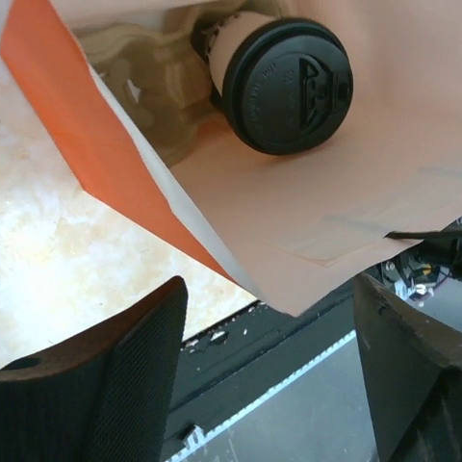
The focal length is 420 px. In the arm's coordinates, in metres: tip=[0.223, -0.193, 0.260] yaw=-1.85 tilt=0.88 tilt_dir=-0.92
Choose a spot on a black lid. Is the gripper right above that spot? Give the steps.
Black lid: pixel (289, 79)
Where the gripper would land: (95, 204)
Gap right in the image ≈ 0.086 m
Gap up in the image ≈ 0.089 m
Image right, in the arm's axes = (cos(yaw), sin(yaw)) = (cos(-1.85), sin(-1.85)) = (-0.276, -0.961)
Image up, in the arm's axes = (-sin(yaw), cos(yaw)) = (0.961, -0.276)
Move = gap right · image right + gap up · image up = 0.086 · (-0.276, -0.961) + 0.089 · (0.961, -0.276) = (0.062, -0.107) m
Target = tip + move = (0.223, -0.193) + (0.062, -0.107) = (0.285, -0.300) m
Distance to move = √(0.062² + (-0.107)²) = 0.124 m
Lined up (within 0.02 m)? 0.124 ≥ 0.02, so no
